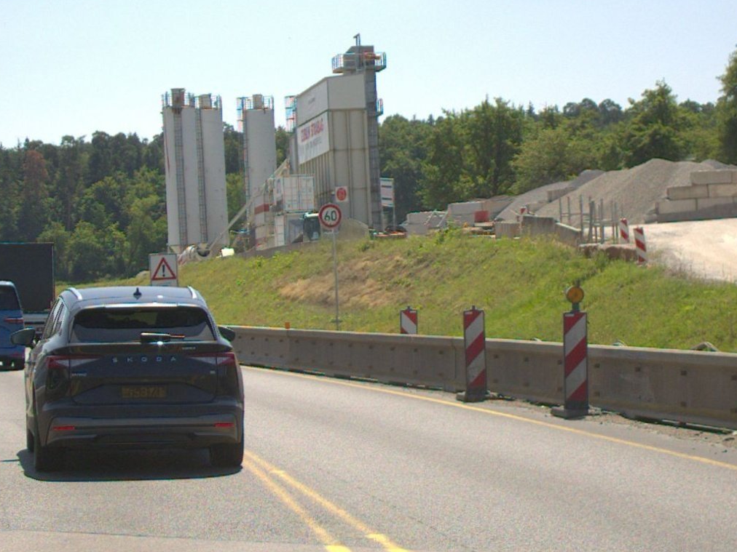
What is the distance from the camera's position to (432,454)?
23.1 metres

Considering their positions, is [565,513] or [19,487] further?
[19,487]

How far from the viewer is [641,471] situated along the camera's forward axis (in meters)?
20.7

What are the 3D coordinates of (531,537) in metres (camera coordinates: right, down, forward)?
(1.01, 1.62, 15.60)

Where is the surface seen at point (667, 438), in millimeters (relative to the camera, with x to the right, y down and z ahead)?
(2944, 1593, 24732)

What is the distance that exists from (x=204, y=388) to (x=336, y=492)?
158 centimetres

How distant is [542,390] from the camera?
32.5 metres

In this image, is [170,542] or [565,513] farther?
[565,513]

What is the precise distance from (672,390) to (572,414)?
75.6 inches

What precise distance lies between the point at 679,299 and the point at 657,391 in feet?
115

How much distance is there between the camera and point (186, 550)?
15.1 metres

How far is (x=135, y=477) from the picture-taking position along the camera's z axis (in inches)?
816

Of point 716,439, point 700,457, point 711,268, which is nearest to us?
point 700,457

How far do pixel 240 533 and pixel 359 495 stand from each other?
9.35ft

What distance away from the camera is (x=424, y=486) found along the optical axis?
1947 centimetres

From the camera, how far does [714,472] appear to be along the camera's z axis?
2048cm

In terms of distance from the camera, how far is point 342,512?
1760 centimetres

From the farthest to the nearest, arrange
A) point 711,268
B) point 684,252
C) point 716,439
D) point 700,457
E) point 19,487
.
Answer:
point 684,252 > point 711,268 > point 716,439 > point 700,457 > point 19,487

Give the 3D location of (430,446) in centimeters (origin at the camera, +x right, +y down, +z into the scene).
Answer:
(60, 164, 2417)

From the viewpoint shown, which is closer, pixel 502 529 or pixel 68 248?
pixel 502 529

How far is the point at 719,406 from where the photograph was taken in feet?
85.8

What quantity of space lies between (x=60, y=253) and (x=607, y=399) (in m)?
50.6

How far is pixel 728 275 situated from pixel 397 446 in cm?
4279
